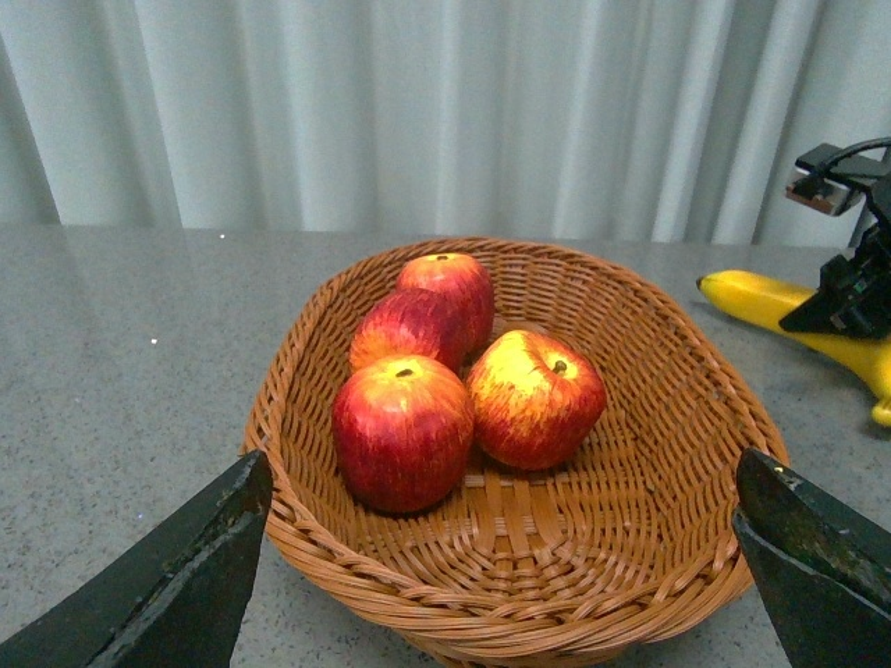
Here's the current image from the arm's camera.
### lateral delta fingertips to the red-and-yellow apple at x=404, y=411
Roughly is fine.
26 millimeters to the left

### To get my fingers lined up with the apple basket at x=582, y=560, which way and how far do I move sideways? Roughly is fine.
51 millimeters to the right

### Quick check: fingertips to the apple basket, along the approach axis, how far? Roughly is fine.
About 84 millimeters

### find the forward offset of the red-and-yellow apple at x=404, y=411 from the fingertips along the gripper's axis
Roughly is fine.
About 114 millimeters

